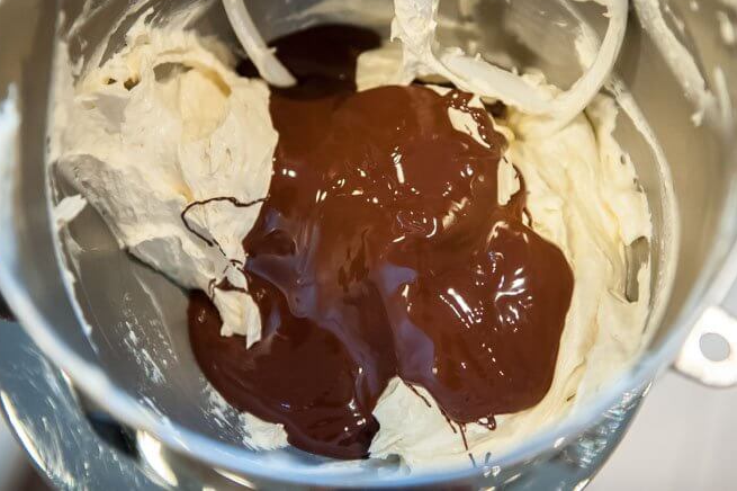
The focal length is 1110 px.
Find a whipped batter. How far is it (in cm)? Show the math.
Location: (232, 144)
Edges: (61, 122), (646, 315)
Size in pixels = √((646 − 61)² + (315 − 122)²) = 616 px
Actual size ≈ 19.2 cm
Distance = focal length × actual size ÷ size in pixels = 1110 × 19.2 ÷ 616 = 34.6 cm
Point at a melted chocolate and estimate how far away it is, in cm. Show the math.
Location: (384, 262)
Edges: (353, 29), (367, 452)
Size in pixels = √((367 − 353)² + (452 − 29)²) = 423 px
Actual size ≈ 13.3 cm
Distance = focal length × actual size ÷ size in pixels = 1110 × 13.3 ÷ 423 = 34.9 cm
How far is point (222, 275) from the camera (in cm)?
35.2
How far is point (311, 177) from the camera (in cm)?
35.8
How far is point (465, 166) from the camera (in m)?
0.36
